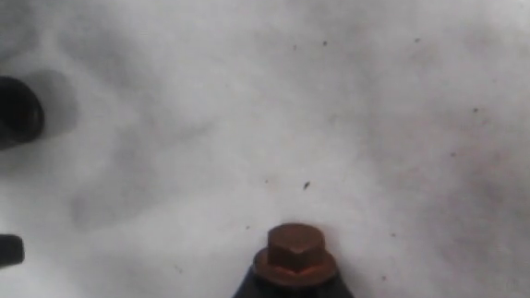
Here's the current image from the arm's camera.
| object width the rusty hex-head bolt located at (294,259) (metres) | 0.019 |
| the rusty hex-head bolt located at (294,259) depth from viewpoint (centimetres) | 10.3 |
